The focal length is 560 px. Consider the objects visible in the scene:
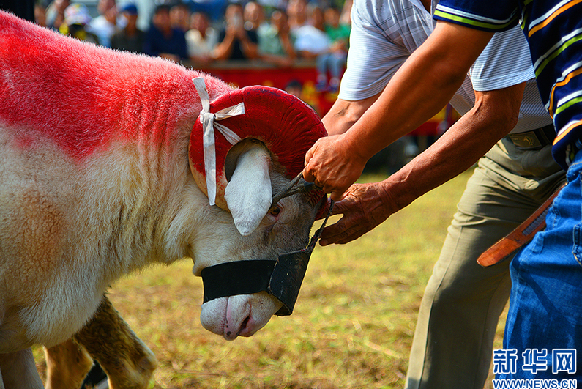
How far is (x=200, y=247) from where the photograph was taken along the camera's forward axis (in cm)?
231

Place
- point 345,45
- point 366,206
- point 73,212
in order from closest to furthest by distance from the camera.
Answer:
point 73,212, point 366,206, point 345,45

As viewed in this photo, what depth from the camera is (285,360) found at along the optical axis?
148 inches

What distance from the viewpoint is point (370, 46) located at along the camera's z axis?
263cm

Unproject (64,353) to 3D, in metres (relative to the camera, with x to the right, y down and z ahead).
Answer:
(-1.15, 0.81, 2.82)

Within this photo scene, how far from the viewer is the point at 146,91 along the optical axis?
2.17 metres

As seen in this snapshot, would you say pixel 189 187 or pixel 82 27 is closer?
pixel 189 187

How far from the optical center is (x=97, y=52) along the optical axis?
228cm

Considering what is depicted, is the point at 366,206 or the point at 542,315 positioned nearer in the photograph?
the point at 542,315

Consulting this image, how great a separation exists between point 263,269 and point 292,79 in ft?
26.7

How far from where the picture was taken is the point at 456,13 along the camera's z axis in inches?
59.9

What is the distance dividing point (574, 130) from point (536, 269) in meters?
0.39

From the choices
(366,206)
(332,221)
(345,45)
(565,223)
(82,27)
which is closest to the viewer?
(565,223)

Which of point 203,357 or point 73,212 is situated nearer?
point 73,212

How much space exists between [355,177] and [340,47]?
8750mm

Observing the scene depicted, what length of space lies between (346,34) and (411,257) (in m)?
6.27

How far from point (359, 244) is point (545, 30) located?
5019 millimetres

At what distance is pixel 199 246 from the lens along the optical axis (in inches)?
91.0

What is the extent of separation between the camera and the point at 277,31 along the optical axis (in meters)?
10.7

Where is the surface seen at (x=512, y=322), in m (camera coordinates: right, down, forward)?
(0.65, 0.38, 1.65)

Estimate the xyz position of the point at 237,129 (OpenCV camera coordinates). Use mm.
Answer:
(-206, -251, 2158)

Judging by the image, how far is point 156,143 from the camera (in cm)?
216

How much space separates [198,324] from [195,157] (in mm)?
2479
